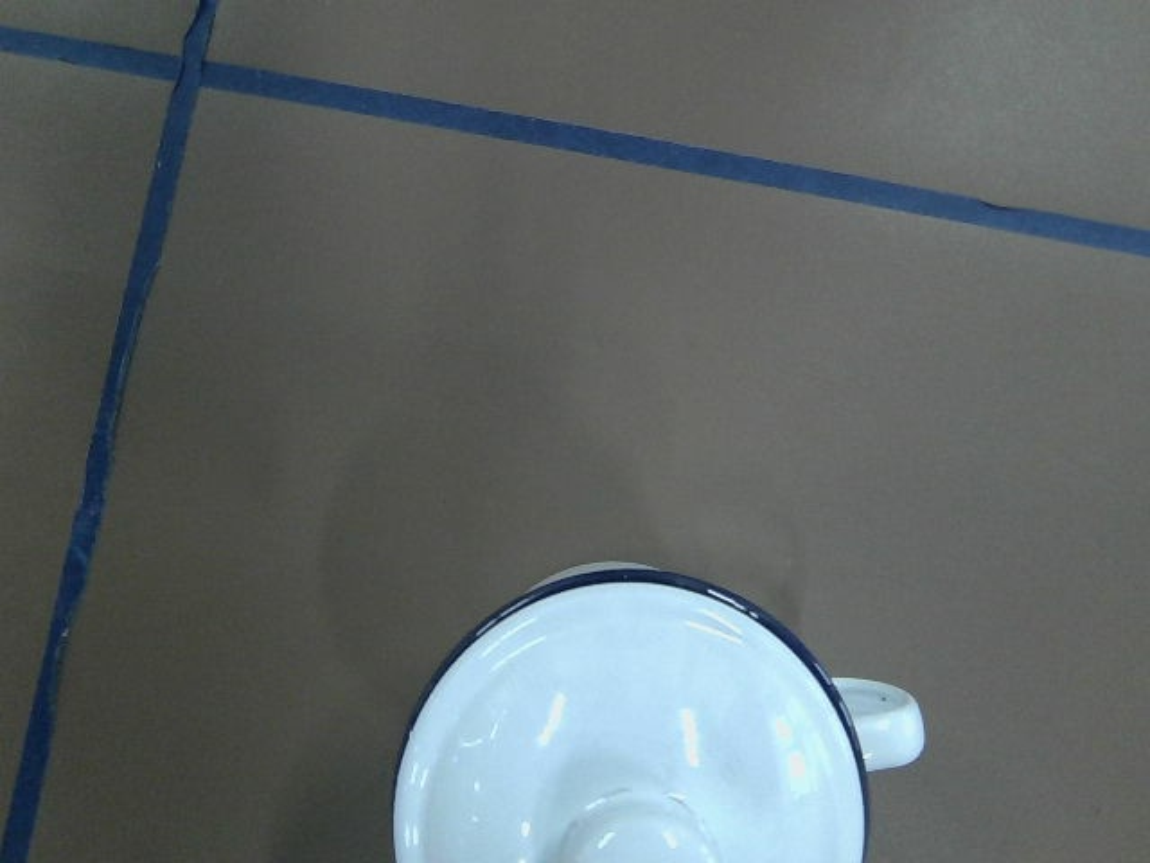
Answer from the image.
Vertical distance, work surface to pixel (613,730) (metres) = 0.107
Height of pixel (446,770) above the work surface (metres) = 0.105
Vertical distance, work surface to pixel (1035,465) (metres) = 0.000
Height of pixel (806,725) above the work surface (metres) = 0.106
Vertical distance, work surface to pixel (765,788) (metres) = 0.106
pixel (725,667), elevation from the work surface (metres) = 0.108
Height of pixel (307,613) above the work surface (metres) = 0.000
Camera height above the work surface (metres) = 0.300
